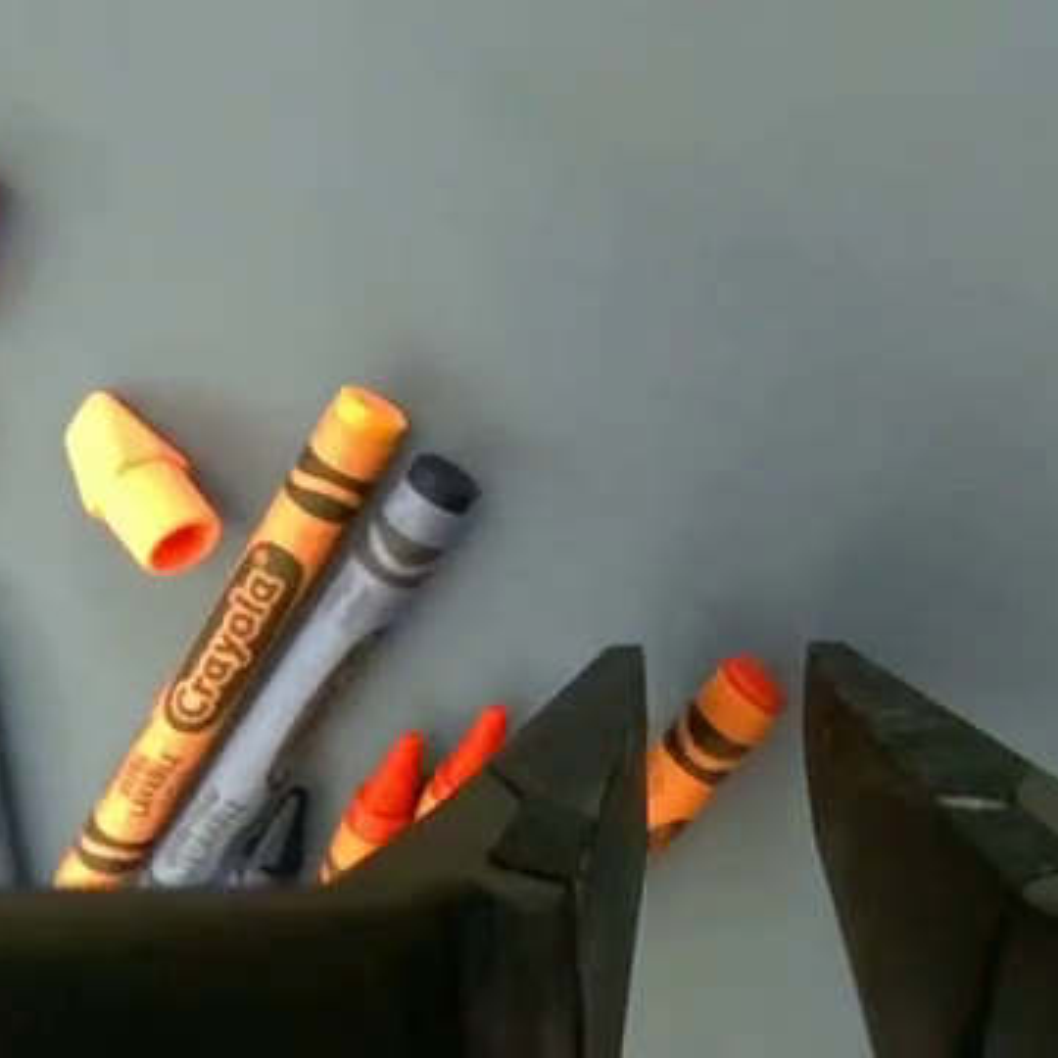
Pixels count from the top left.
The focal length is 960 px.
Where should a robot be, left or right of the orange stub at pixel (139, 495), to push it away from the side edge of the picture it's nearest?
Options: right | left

left

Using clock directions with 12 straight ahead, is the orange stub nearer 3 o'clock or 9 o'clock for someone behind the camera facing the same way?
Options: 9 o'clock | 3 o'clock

9 o'clock

